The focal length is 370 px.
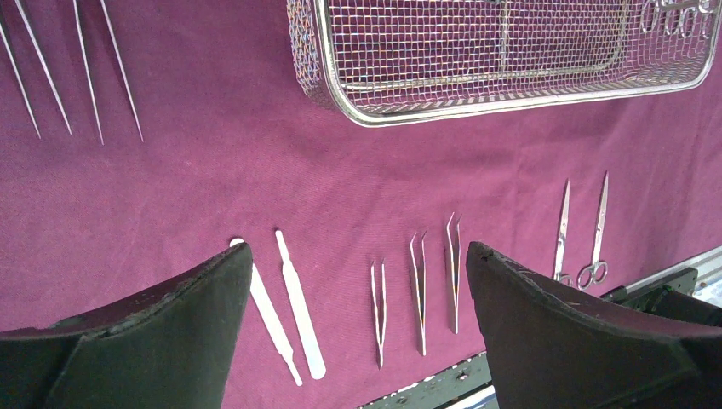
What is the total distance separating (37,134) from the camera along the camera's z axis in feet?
0.568

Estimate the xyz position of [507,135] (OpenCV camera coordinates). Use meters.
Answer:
(0.123, -0.060, 0.309)

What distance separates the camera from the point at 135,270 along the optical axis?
0.677ft

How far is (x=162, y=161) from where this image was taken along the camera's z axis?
0.200m

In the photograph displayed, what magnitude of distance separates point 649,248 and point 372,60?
1.484ft

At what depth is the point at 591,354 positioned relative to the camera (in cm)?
6.9

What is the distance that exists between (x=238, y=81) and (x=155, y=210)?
0.087m

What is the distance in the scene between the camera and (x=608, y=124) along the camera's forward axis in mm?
367

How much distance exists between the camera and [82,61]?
6.86 inches

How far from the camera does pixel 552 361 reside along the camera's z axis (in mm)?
82

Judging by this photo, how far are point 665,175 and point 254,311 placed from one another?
49.5 centimetres

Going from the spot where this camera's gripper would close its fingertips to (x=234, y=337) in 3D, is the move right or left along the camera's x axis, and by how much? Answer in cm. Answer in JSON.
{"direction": "left", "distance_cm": 4.4}

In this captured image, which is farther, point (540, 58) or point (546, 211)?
point (546, 211)

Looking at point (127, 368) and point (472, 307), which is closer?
point (127, 368)

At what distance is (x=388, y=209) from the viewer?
0.273 meters

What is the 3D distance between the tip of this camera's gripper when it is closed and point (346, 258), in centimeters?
12.0

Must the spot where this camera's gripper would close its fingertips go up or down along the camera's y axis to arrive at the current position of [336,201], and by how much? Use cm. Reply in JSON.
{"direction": "up", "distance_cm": 2.1}

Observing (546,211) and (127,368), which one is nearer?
(127,368)

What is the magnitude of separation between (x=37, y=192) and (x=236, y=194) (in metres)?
0.094

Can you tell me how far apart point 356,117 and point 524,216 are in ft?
0.778

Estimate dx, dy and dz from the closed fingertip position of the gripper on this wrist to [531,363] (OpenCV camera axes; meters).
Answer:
(0.045, 0.022, -0.057)

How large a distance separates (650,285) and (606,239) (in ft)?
0.480

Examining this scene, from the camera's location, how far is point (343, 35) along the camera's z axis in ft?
0.747

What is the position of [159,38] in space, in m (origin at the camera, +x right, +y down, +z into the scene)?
(-0.104, -0.086, 0.186)

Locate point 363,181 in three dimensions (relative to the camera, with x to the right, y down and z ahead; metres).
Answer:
(0.000, -0.017, 0.259)

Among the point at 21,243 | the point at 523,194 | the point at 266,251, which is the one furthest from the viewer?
the point at 523,194

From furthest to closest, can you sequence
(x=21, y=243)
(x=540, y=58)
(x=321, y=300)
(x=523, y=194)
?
(x=523, y=194) → (x=540, y=58) → (x=321, y=300) → (x=21, y=243)
